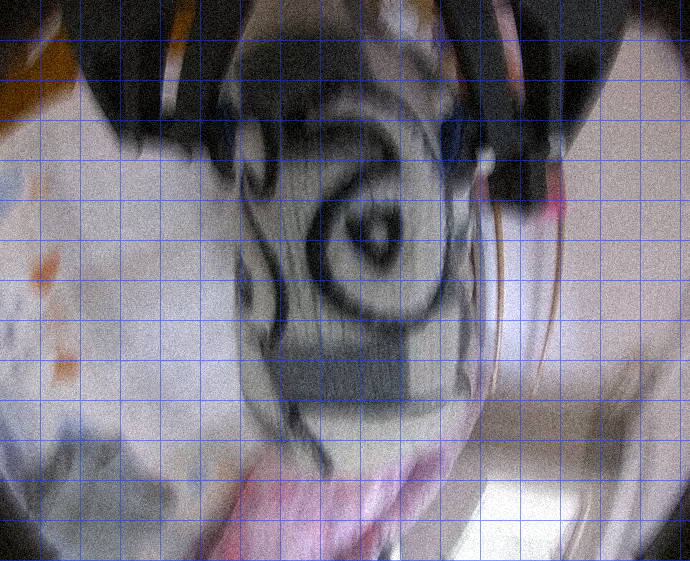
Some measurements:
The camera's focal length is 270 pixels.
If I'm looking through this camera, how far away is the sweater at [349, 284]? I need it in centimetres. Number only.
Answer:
7.0
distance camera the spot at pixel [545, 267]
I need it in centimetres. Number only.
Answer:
168.1
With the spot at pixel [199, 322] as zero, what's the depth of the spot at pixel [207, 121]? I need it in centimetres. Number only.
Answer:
-27.5
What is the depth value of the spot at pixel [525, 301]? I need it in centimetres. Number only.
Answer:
191.1
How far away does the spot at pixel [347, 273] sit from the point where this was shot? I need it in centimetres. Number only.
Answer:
7.0
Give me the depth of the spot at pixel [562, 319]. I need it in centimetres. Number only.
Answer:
174.9
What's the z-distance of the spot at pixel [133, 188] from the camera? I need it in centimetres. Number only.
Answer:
24.9
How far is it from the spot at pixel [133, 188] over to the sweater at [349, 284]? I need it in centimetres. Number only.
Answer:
34.9
